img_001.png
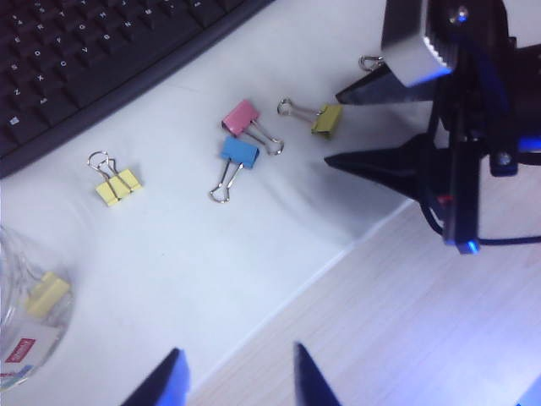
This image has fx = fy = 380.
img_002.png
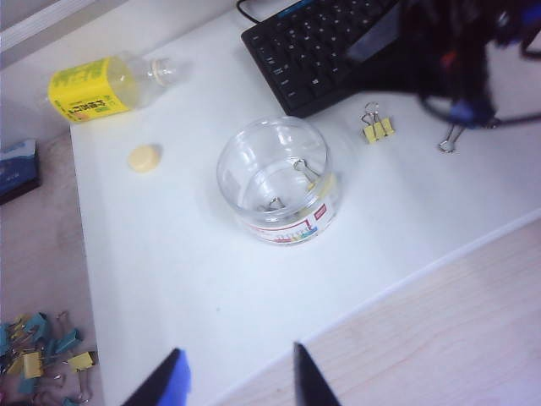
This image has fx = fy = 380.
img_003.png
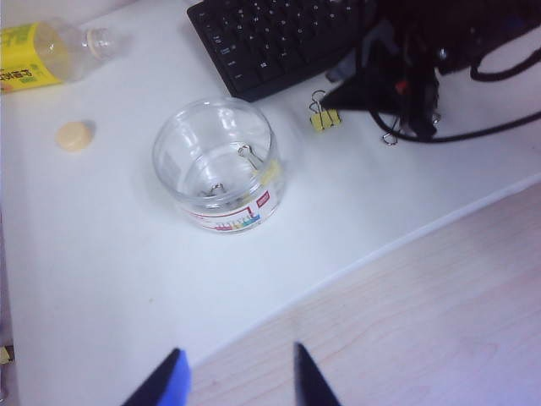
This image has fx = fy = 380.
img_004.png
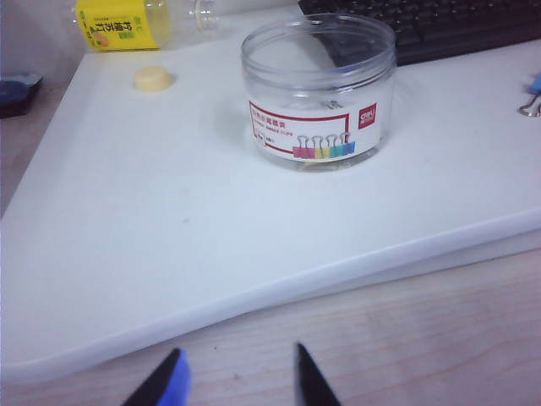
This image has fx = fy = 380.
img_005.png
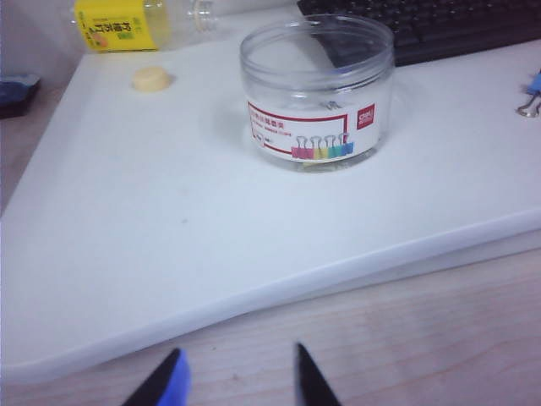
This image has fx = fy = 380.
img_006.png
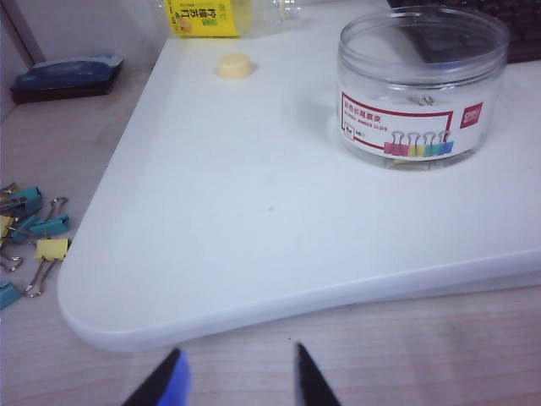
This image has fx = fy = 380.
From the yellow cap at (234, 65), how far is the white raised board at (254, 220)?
20.5 cm
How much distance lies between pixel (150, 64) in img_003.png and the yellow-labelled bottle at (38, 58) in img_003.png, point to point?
11.6 cm
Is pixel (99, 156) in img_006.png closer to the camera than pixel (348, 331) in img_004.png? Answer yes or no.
no
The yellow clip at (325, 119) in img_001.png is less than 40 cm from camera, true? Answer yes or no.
yes
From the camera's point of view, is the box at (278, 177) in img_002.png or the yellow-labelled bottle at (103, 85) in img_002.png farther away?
the yellow-labelled bottle
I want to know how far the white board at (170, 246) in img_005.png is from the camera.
22.0 cm
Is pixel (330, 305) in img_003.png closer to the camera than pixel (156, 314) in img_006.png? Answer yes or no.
no
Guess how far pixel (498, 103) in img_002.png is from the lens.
36.3 cm
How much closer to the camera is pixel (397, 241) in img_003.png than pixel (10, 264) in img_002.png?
19.9 cm
